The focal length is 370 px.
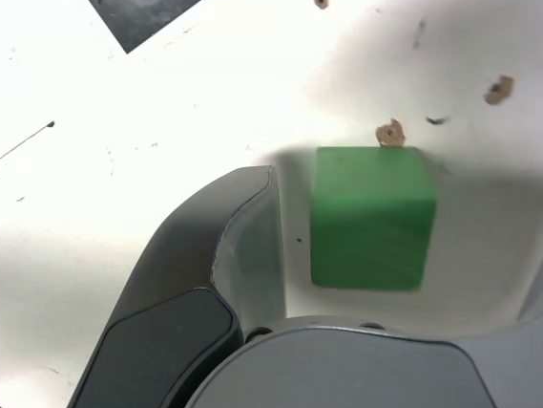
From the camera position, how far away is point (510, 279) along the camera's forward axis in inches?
6.94

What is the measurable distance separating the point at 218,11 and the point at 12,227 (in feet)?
0.543

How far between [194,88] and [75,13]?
5.1 centimetres

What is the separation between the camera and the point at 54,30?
144 mm

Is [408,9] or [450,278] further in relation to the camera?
[450,278]

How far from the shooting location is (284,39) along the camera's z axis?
13.5cm

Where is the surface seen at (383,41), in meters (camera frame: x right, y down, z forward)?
(0.039, -0.057, 0.130)

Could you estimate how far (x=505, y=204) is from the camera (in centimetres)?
15.6

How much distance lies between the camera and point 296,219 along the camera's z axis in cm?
17.6

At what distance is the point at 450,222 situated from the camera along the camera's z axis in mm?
165

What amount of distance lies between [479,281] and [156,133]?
16.7 centimetres

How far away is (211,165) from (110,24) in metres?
0.067

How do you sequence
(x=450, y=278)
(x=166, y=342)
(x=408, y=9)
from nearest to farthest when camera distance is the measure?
1. (x=166, y=342)
2. (x=408, y=9)
3. (x=450, y=278)

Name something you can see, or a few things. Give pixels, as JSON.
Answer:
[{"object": "green cube", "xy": [372, 217]}]

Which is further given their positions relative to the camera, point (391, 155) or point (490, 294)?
point (490, 294)

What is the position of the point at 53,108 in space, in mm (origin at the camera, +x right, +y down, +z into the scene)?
(-96, -42, 163)

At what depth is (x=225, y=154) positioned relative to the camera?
16.3cm

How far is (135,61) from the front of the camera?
14.7cm
